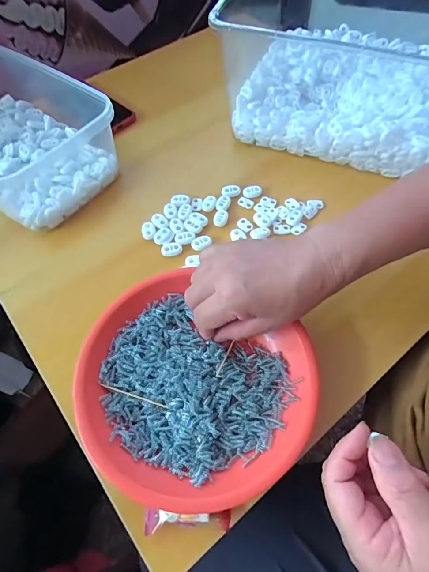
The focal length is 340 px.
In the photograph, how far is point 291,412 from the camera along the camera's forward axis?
0.273 metres

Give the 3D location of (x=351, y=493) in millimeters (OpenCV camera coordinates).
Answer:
(83, 125, 208)

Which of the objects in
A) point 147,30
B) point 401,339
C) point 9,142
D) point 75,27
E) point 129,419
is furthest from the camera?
point 147,30

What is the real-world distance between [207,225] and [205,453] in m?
0.233

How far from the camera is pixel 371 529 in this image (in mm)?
198

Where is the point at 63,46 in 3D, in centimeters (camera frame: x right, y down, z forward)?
(-34.1, -54.0, 77.8)

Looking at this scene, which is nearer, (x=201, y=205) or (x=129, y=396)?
(x=129, y=396)

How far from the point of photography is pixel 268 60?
0.485 m

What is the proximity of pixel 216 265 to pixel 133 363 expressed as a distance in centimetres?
11.4

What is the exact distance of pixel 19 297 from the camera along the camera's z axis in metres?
0.355

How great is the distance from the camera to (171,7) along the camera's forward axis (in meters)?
0.904

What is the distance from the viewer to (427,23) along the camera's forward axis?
81.6 cm

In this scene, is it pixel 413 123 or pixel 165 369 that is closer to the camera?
pixel 165 369

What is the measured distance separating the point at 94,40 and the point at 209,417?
0.919 m

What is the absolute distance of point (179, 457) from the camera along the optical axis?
265mm

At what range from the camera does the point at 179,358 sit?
30.3 cm

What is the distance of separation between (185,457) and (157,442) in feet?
0.083

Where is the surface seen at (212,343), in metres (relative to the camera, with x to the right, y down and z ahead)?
(-0.002, 0.051, 0.310)

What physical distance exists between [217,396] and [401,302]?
0.637 feet

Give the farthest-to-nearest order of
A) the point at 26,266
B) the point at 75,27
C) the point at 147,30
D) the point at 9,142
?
the point at 147,30 > the point at 75,27 > the point at 9,142 > the point at 26,266

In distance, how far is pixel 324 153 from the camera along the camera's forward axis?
42.1 cm

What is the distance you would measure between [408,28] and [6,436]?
4.046ft

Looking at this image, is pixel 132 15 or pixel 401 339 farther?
pixel 132 15
